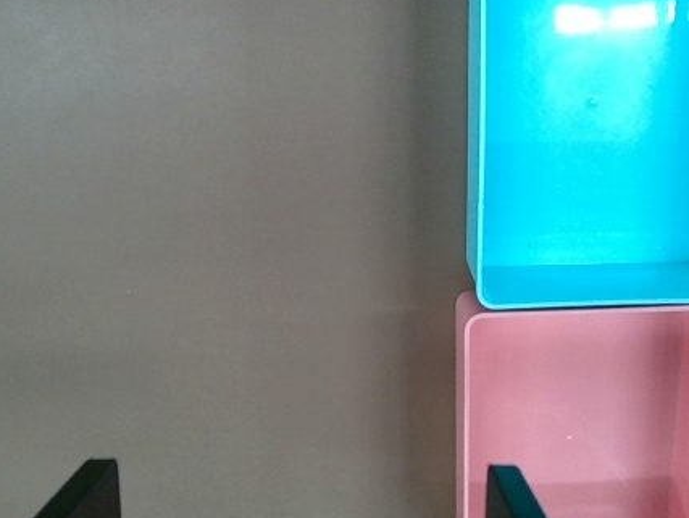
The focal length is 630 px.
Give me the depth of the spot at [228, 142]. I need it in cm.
It's about 56.0 centimetres away.

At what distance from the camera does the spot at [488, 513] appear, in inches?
Estimated at 5.8 inches.

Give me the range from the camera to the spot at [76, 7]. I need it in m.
0.536 metres or so.

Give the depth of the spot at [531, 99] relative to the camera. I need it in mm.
About 553 millimetres from the camera.

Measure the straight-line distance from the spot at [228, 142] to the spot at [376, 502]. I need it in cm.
approx 38.5 centimetres

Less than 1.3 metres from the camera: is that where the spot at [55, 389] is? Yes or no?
Yes

